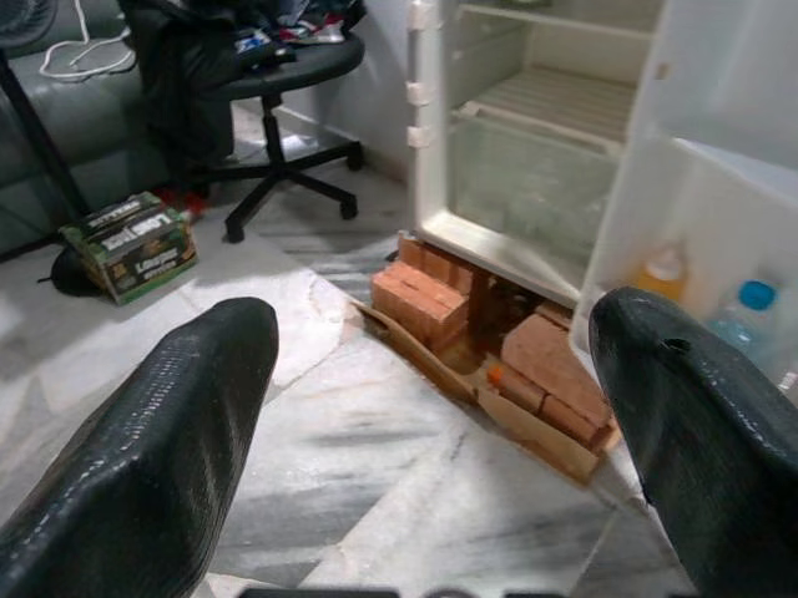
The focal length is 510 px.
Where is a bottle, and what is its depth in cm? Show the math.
Location: (663, 273)
Edge pixels: (646, 263), (685, 277)
Span in the image = √((685 − 646)² + (277 − 263)²) = 41 px
Real span ≈ 4.4 cm
Distance from the camera = focal length × real span / span in the image = 510 × 4.4 / 41 = 54.7 cm
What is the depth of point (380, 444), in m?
0.891
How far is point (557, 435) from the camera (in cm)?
81.3
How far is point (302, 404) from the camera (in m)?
0.959
